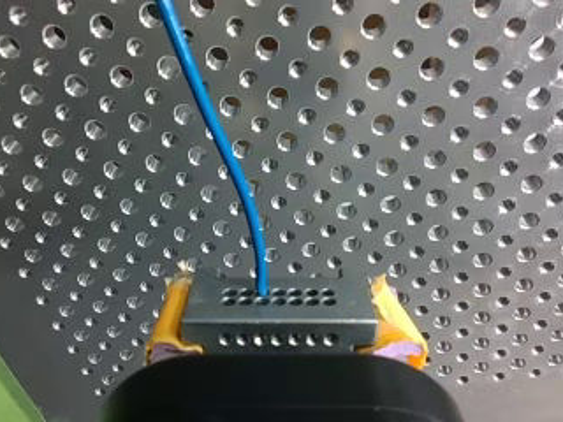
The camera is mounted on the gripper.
> Tell me how far into the scene the perforated table @ (463, 176) sits, measured from the camera.
236 millimeters
> how far away is the spot at (166, 97) from the camera in this shot
218 millimeters
> For this image, is the spot at (132, 118) less than 550 millimeters away from the camera? Yes or no?
Yes
> Could you check which is nearer to the camera, the spot at (99, 132) or the spot at (444, 298)?
The spot at (99, 132)
> is the camera less than 80 millimeters away from the spot at (497, 36)
Yes or no?
No
